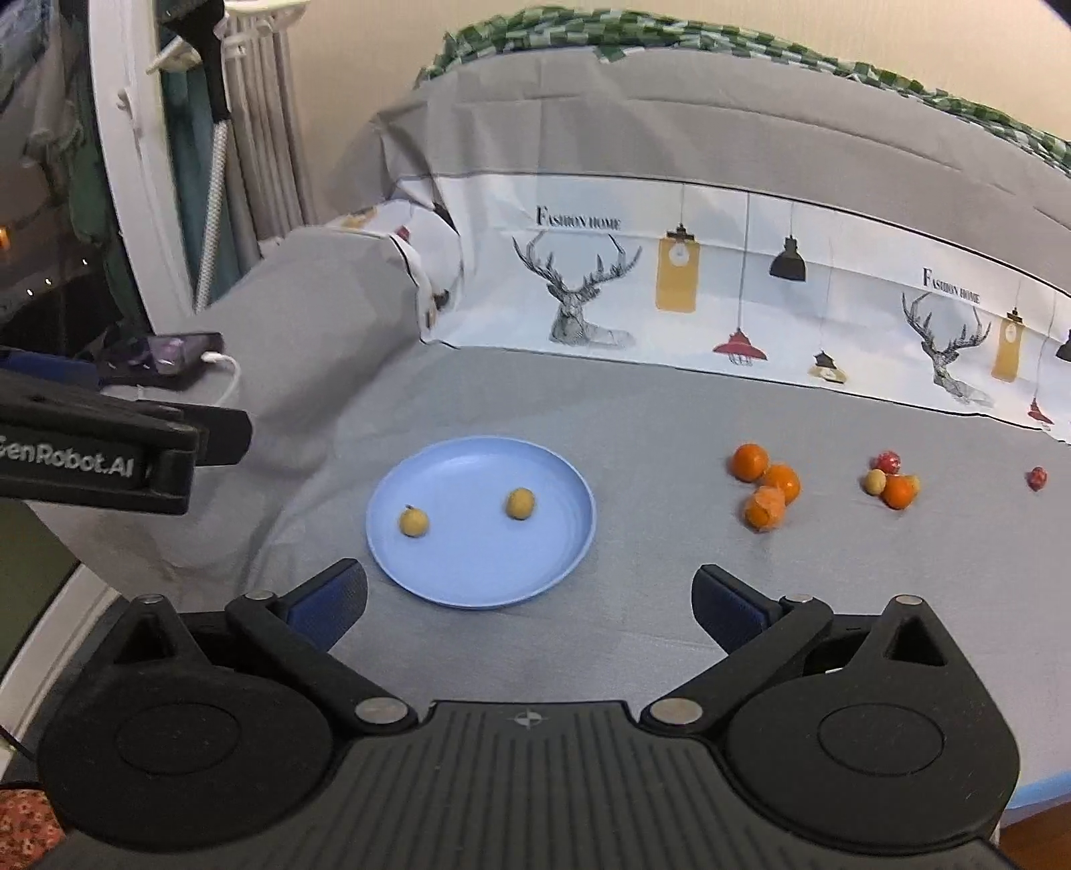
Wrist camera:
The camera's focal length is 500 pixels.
Looking at the plate, how wide is it? No need to be exact.
~0.20 meters

Which is the more distant of the phone at 146,361 and the red fruit at 890,463?
the red fruit

Please determine how far apart the red fruit at 890,463 and the phone at 146,361 are. No need to be exact.
~0.77 meters

Between the plate at 477,557 and the yellow ball-like fruit at 522,502, how far is it? No need to be exact.
~0.06 meters

